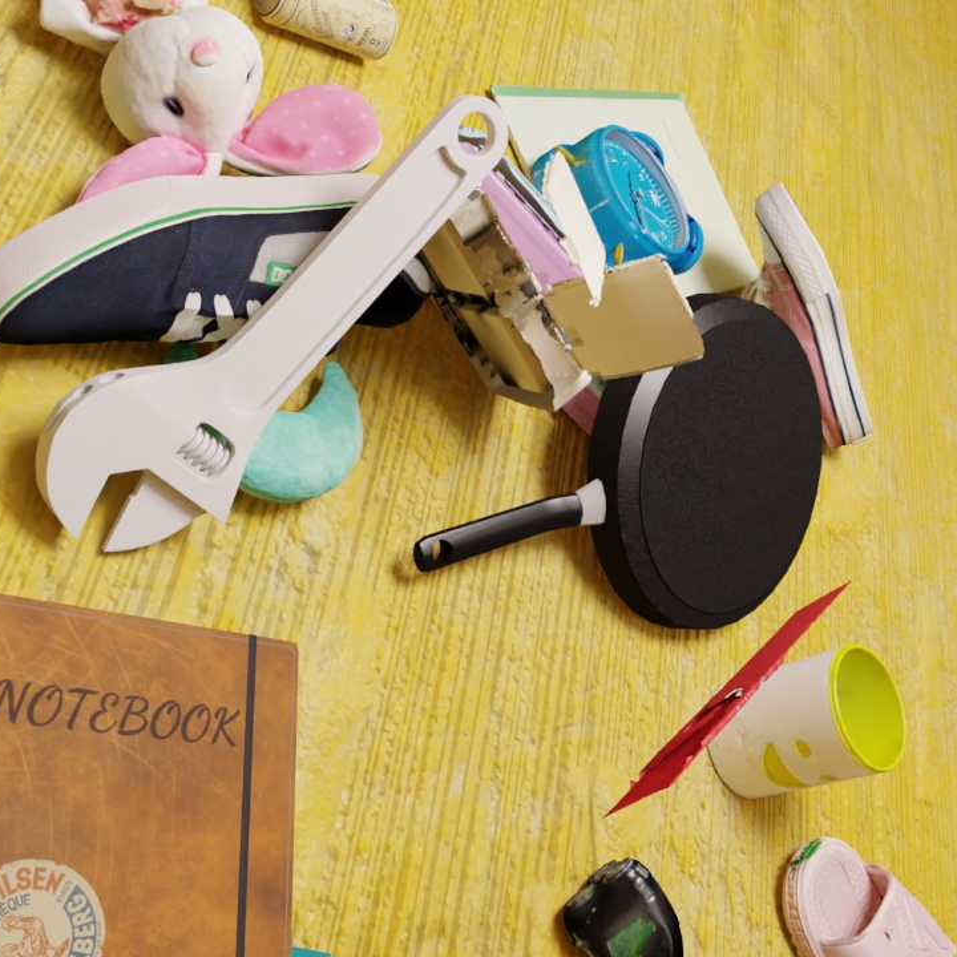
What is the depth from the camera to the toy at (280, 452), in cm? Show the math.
Opposite edges: (164, 363), (337, 363)
Real size parallel to the image plane ≈ 8.6 cm
Apparent size = 337 - 164 = 173 px
Focal length ≈ 1220 px
Depth = focal length * real size / apparent size = 1220 * 8.6 / 173 = 60.6 cm
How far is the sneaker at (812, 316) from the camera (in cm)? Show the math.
Opposite edges: (755, 201), (869, 433)
Real size parallel to the image plane ≈ 21.0 cm
Apparent size = sqrt((869 - 755)^2 + (433 - 201)^2) = 258 px
Depth = focal length * real size / apparent size = 1220 * 21.0 / 258 = 99.3 cm
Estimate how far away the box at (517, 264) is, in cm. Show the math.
Opposite edges: (552, 163), (544, 409)
Real size parallel to the image plane ≈ 15.7 cm
Apparent size = sqrt((552 - 544)^2 + (409 - 163)^2) = 246 px
Depth = focal length * real size / apparent size = 1220 * 15.7 / 246 = 77.9 cm
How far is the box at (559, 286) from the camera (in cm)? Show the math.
Opposite edges: (502, 157), (698, 358)
Real size parallel to the image plane ≈ 15.3 cm
Apparent size = sqrt((698 - 502)^2 + (358 - 157)^2) = 281 px
Depth = focal length * real size / apparent size = 1220 * 15.3 / 281 = 66.4 cm
